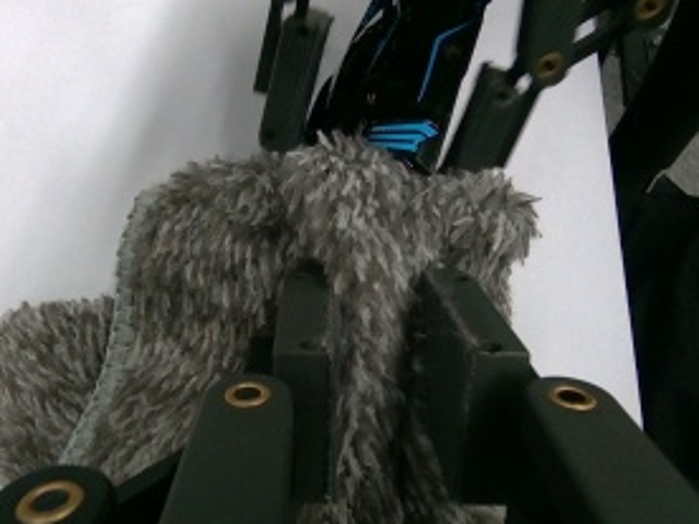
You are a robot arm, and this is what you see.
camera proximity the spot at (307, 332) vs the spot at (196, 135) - the spot at (307, 332)
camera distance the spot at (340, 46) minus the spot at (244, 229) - 12.5 centimetres
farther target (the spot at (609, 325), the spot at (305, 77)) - the spot at (609, 325)
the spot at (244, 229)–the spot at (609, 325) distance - 14.5 centimetres
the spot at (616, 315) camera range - 19.4 centimetres
